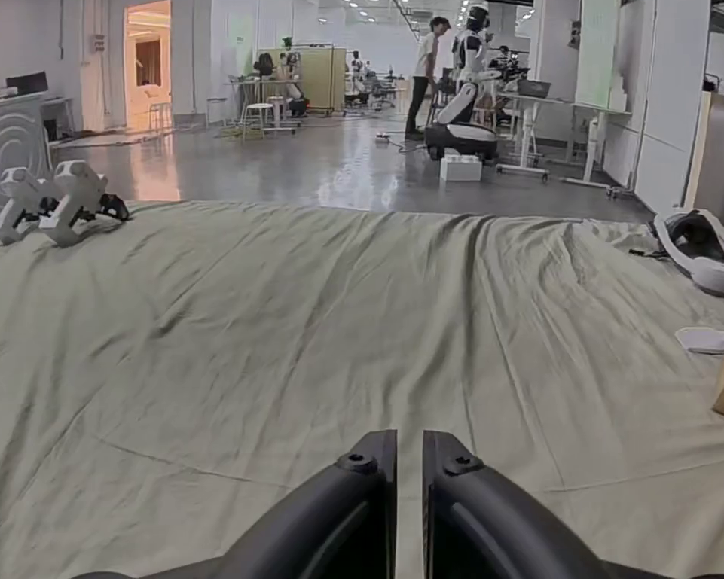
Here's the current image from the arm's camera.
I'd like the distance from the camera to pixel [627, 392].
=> approximately 429 mm
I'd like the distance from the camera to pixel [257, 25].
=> approximately 6394 mm
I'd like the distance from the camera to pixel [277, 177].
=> approximately 3614 mm
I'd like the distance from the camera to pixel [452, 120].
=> approximately 3927 mm
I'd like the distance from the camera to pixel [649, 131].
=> approximately 2645 mm
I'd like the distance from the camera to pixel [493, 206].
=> approximately 2811 mm
